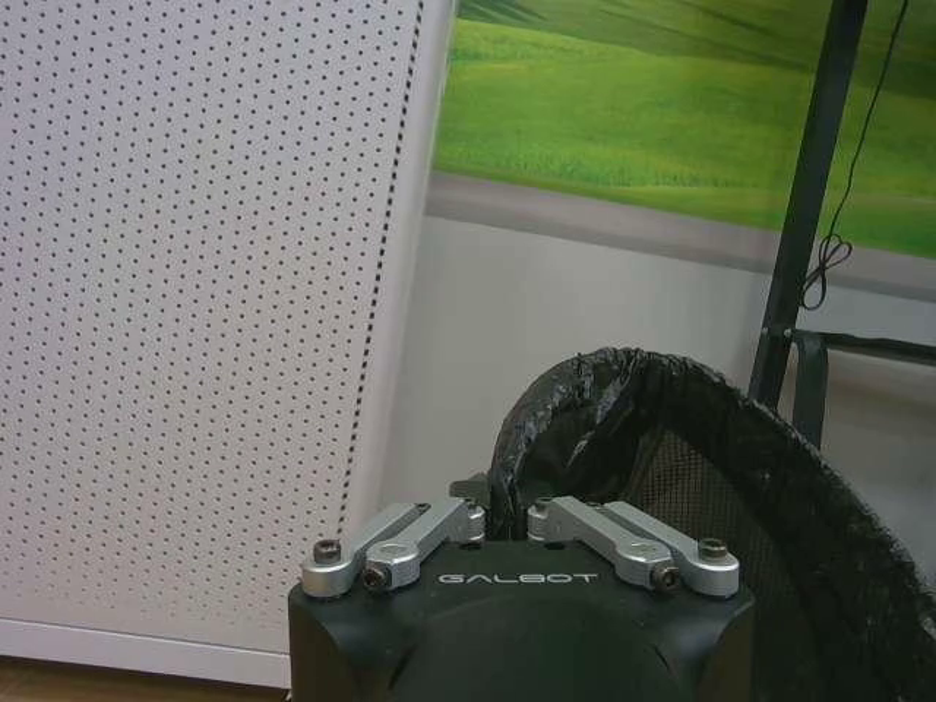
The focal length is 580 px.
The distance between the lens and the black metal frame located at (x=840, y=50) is 99cm.
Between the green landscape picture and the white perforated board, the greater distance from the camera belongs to the green landscape picture.
